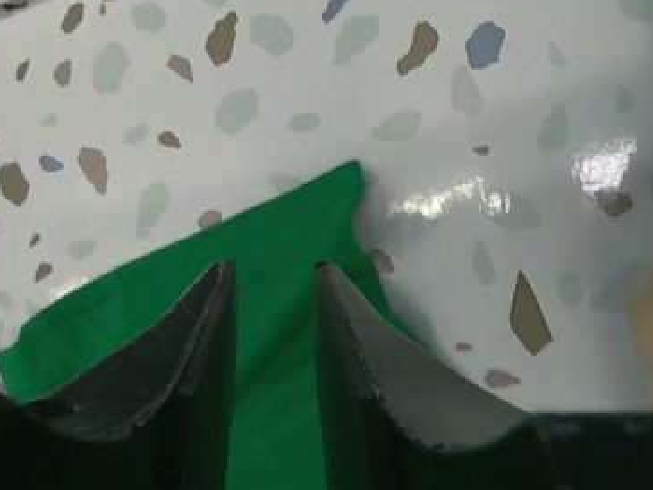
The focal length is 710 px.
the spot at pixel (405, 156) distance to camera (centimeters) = 25
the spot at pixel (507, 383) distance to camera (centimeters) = 24
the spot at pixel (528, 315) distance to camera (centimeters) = 24
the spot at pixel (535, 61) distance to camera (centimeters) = 23
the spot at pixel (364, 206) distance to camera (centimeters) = 25
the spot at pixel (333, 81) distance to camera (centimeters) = 25
